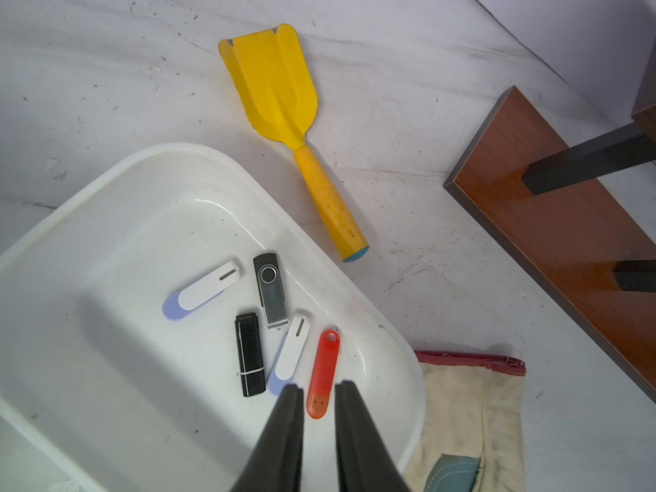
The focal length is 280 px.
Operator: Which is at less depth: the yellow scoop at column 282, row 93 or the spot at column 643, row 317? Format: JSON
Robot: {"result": "yellow scoop at column 282, row 93"}
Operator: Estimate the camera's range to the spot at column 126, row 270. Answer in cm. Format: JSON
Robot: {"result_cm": 20.0}
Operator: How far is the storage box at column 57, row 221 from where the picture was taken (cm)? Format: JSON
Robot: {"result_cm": 14.9}
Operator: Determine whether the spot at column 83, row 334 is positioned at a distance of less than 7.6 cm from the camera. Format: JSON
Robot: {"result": false}
